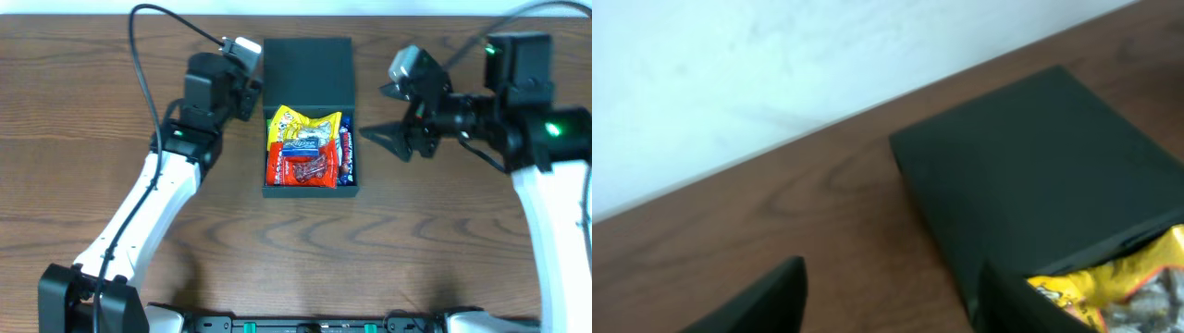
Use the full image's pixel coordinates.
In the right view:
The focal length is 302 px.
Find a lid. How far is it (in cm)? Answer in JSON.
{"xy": [1036, 157], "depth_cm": 26.6}
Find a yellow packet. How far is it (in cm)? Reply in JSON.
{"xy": [1110, 281], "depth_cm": 23.3}
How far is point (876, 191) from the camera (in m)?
0.375
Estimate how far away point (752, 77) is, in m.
0.398
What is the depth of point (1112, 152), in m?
0.255
